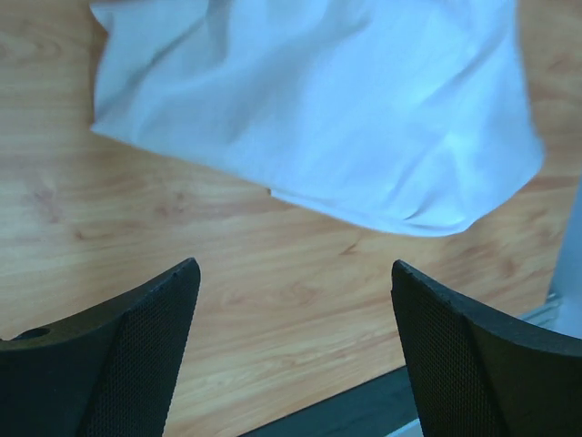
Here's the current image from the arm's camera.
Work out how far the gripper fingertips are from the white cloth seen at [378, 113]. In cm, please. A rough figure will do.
25 cm
